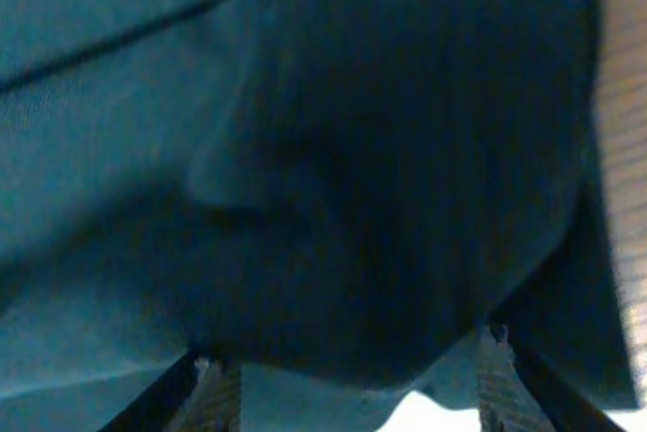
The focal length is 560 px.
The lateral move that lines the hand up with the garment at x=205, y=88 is 3.2 centimeters to the left.
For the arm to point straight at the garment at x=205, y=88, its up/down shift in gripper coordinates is 3.6 centimeters up.
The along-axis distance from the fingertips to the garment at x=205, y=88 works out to 4.4 centimeters.
